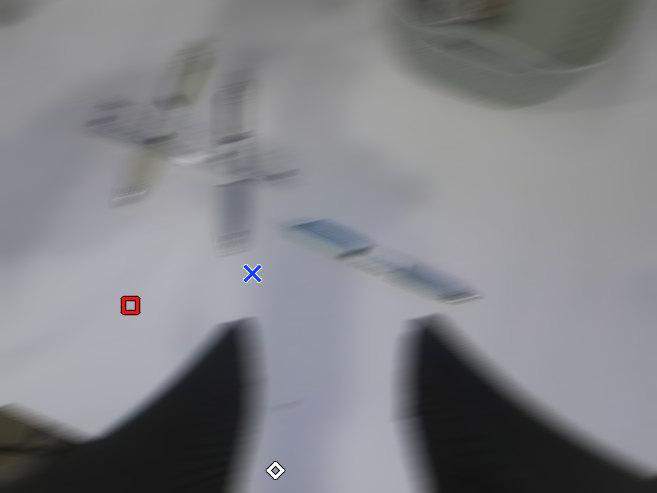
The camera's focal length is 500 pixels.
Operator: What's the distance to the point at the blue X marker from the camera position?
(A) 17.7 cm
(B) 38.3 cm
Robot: B
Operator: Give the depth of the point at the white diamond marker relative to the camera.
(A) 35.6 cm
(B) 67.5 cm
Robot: A
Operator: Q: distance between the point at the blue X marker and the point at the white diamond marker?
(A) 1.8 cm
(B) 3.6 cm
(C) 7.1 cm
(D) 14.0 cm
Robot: D
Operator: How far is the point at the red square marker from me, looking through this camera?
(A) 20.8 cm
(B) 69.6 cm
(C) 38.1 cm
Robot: C
